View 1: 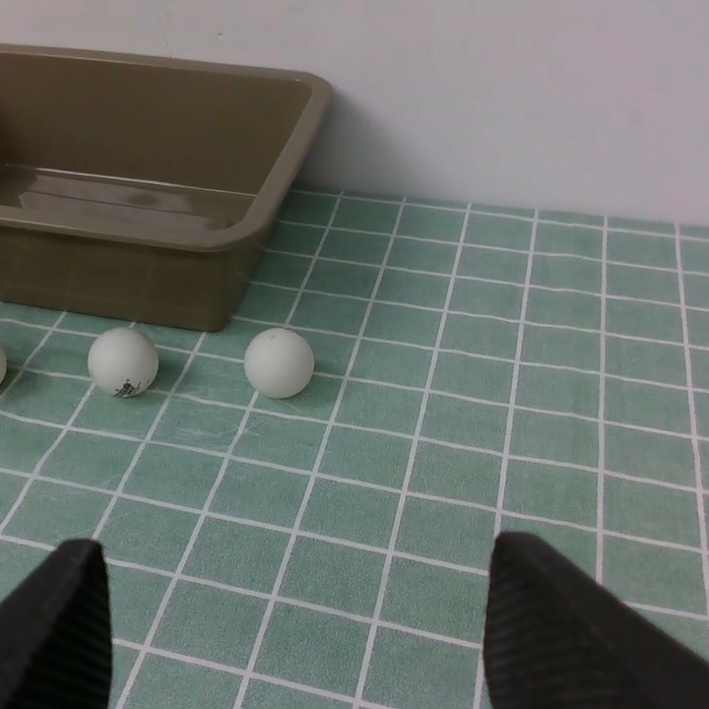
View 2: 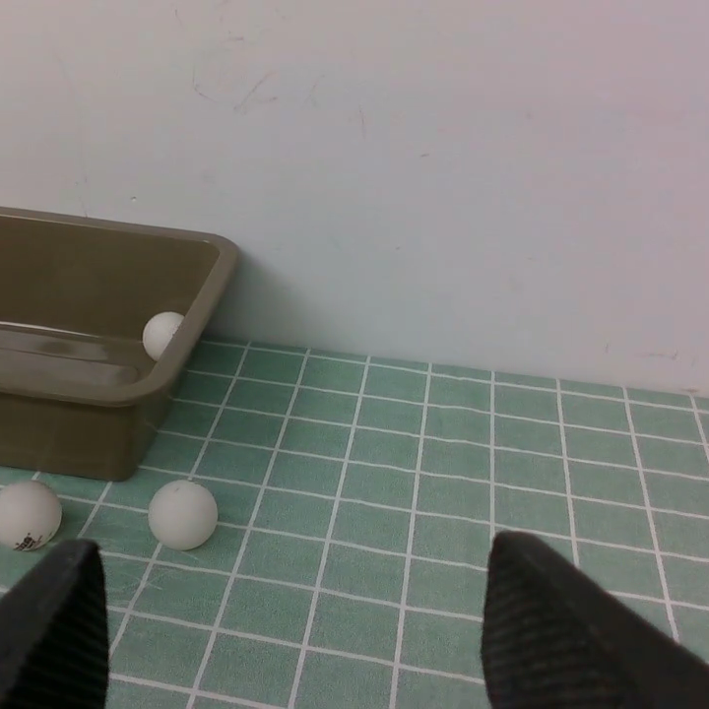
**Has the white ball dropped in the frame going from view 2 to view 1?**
No

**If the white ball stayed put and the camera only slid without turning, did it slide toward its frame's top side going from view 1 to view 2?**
Yes

